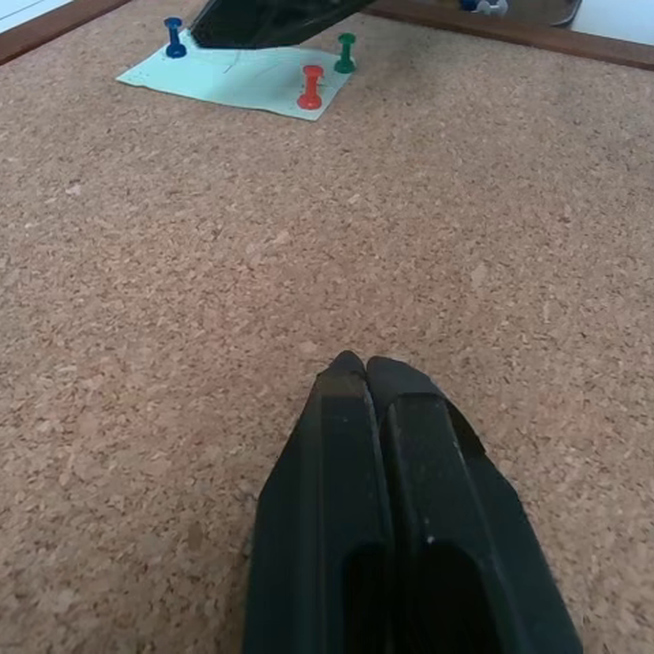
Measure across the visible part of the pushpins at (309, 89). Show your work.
Real span: about 1.4 cm
Endpoints: (308, 109), (312, 66)
Span in the image = sqrt((312 - 308)^2 + (109 - 66)^2) = 43 px
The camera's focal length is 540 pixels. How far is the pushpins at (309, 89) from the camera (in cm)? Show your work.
Distance = focal length * real span / span in the image = 540 * 1.4 / 43 = 17.6 cm
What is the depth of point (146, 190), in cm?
14.8
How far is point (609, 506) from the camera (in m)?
0.09
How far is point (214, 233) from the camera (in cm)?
13.6
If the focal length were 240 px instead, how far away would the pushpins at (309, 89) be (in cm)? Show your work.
Distance = focal length * real span / span in the image = 240 * 1.4 / 43 = 7.8 cm
